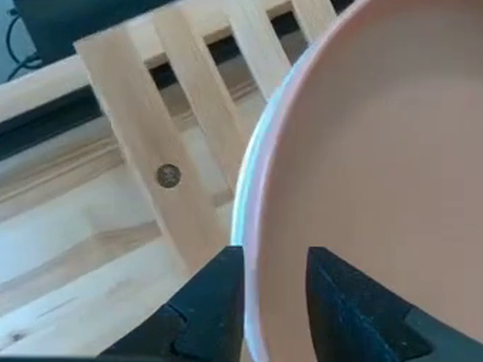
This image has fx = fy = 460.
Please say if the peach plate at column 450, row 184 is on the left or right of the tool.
Right.

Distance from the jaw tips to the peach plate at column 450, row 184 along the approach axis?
~68 millimetres.

